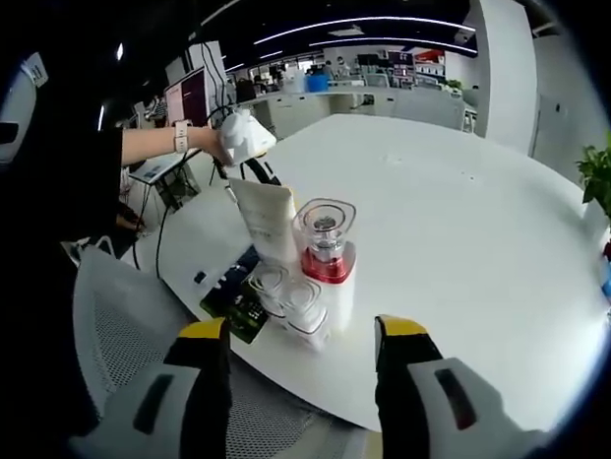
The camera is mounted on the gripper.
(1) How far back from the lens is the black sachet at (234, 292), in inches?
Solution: 11.4 in or so.
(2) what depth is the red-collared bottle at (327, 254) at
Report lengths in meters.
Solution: Estimated at 0.142 m.
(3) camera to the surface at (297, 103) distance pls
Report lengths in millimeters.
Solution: Approximately 2513 mm.
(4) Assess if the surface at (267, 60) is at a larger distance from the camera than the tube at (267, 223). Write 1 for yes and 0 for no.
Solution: 1
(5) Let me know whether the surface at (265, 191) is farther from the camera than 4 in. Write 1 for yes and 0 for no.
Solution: 1
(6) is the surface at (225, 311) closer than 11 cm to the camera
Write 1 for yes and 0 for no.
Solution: 0
